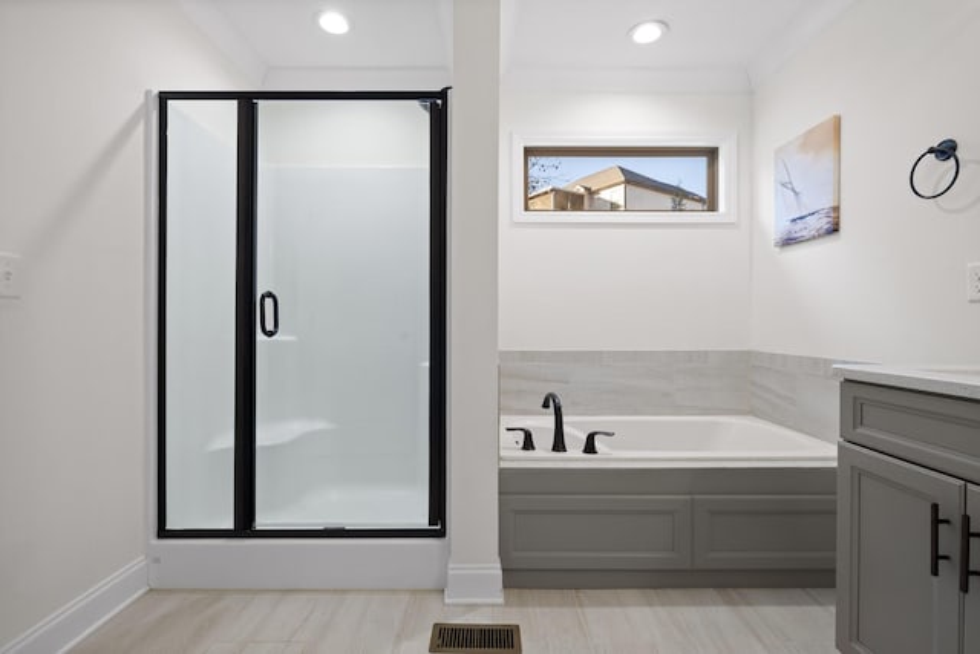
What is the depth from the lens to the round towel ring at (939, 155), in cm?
198.8
